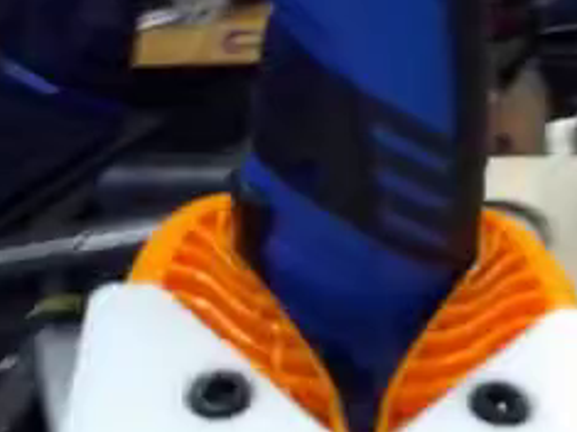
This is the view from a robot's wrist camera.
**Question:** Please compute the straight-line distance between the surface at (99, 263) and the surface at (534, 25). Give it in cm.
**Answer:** Roughly 209.8 centimeters.

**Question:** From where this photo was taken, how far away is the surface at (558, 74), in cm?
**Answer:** Roughly 250.3 centimeters.

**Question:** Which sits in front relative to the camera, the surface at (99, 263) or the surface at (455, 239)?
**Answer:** The surface at (455, 239).

